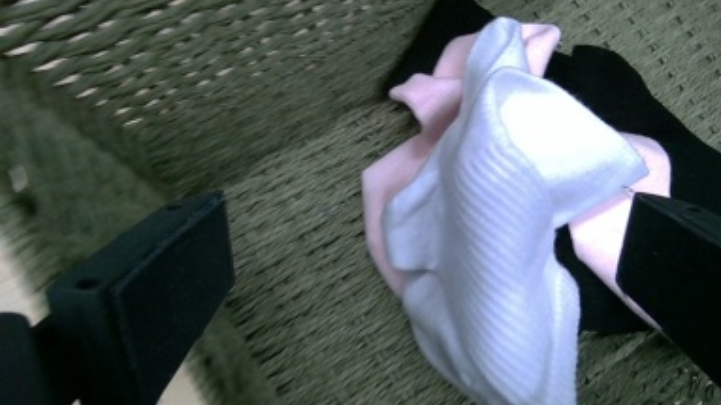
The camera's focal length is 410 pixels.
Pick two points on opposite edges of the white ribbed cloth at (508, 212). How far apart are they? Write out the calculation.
Actual size: about 12.3 cm
Opposite edges: (457, 384), (547, 83)
Apparent size = sqrt((547 - 457)^2 + (384 - 83)^2) = 314 px
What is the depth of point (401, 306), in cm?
20.9
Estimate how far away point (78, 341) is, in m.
0.057
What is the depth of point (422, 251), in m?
0.178
